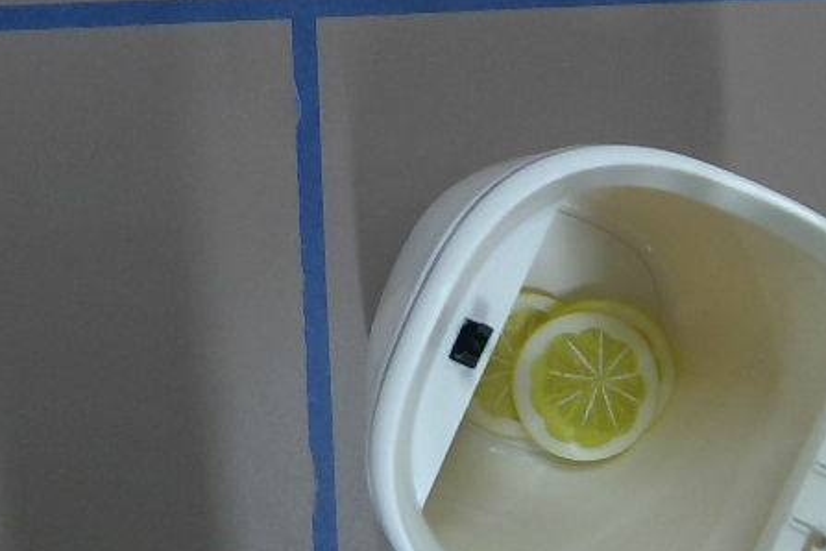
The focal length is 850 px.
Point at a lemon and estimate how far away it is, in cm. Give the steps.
Position in the image: (492, 405)
Edge pixels: (494, 434), (529, 288)
Apparent size = sqrt((529 - 494)**2 + (434 - 288)**2) = 150 px
Actual size ~ 6.1 cm
Distance from the camera = focal length * actual size / apparent size = 850 * 6.1 / 150 = 34.6 cm
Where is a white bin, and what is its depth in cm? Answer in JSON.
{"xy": [747, 527], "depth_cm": 25.5}
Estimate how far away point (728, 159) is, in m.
0.347
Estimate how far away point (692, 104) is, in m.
0.346
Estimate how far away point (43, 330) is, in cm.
34.4
